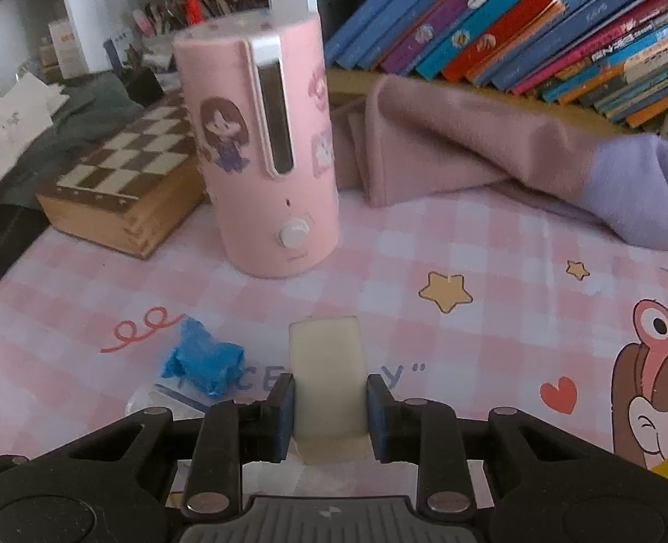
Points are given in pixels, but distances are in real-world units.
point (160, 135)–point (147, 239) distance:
12.2 centimetres.
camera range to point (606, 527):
4.2 centimetres.
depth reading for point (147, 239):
29.6 centimetres.
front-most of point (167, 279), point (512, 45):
Point (167, 279).
